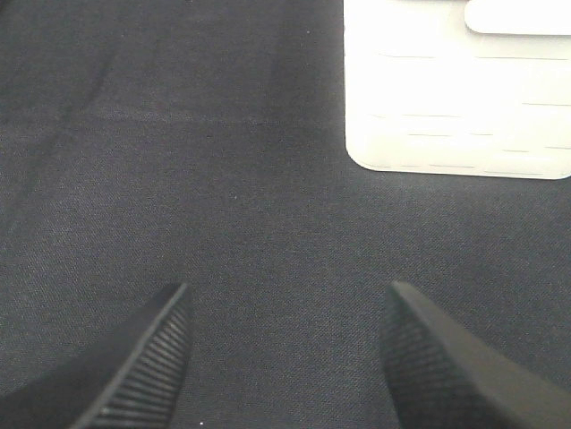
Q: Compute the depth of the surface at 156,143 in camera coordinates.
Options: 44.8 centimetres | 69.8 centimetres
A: 44.8 centimetres
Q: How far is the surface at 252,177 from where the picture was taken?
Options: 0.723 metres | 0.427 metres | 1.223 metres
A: 0.427 metres
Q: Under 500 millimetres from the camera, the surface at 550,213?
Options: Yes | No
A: Yes
